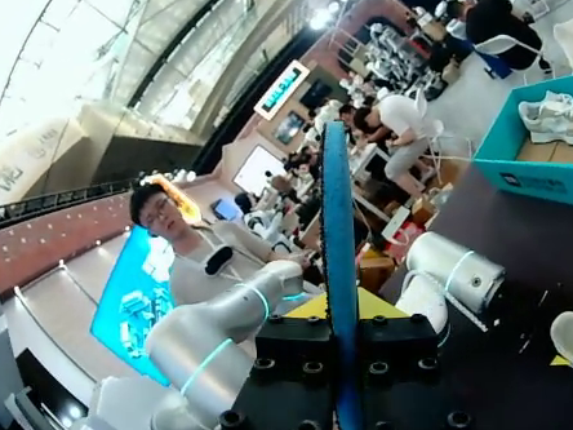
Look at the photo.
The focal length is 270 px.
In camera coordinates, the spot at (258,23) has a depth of 553.3 centimeters.
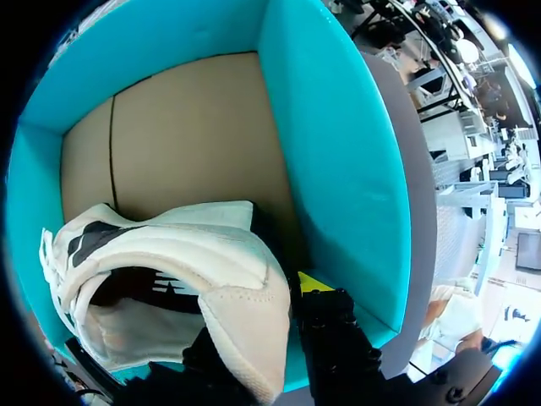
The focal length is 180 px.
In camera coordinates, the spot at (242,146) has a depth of 17.5 centimeters.
